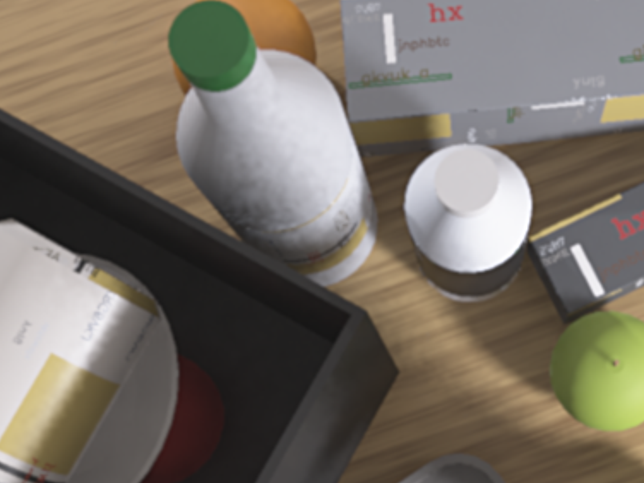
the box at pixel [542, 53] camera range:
71 cm
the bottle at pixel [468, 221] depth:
63 cm
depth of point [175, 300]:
77 cm
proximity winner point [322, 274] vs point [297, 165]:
point [297, 165]
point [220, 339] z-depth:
76 cm
